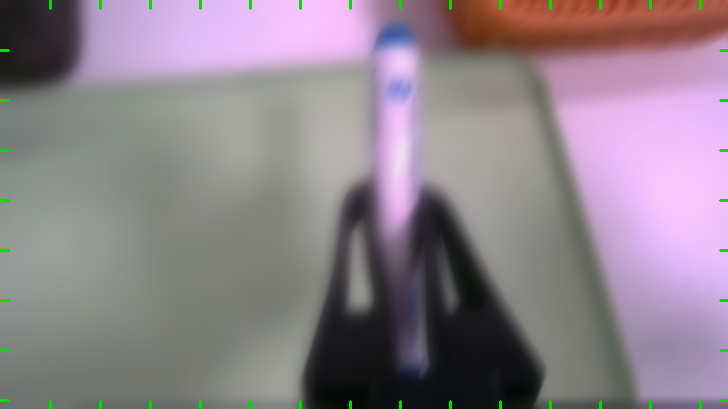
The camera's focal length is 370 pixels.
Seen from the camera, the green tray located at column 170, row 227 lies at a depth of 0.226 m.
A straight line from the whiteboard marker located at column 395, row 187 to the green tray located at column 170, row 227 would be 0.170 m long.
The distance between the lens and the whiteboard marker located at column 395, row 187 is 0.116 m.
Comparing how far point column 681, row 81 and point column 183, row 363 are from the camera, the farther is point column 681, row 81.
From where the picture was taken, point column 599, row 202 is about 0.265 m away.
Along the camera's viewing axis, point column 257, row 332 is 0.218 m out.
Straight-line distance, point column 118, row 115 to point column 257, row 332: 0.165 m.
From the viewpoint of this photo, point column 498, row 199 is 0.255 m away.
